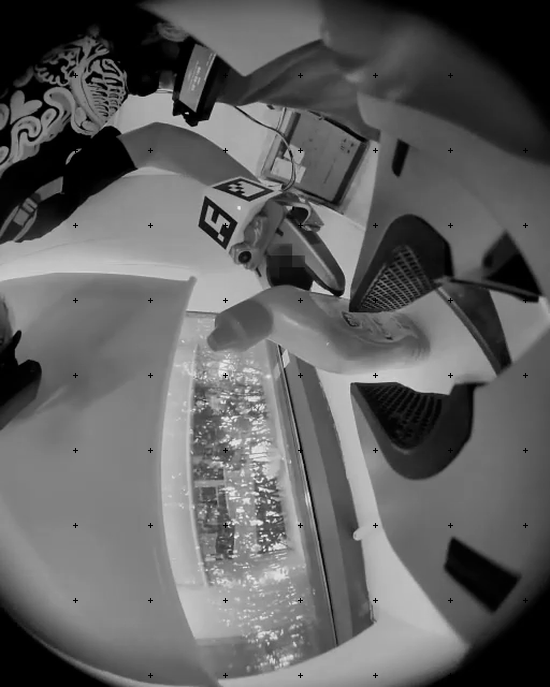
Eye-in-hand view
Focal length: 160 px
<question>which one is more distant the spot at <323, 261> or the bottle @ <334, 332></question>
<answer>spot at <323, 261></answer>
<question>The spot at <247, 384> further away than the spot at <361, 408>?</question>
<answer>Yes.</answer>
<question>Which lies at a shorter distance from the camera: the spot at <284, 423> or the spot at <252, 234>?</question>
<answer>spot at <252, 234></answer>
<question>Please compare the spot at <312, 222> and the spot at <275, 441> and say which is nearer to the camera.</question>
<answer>spot at <312, 222></answer>
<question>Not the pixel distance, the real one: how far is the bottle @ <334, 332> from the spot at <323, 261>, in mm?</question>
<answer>80</answer>
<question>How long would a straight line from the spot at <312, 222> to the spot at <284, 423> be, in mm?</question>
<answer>453</answer>
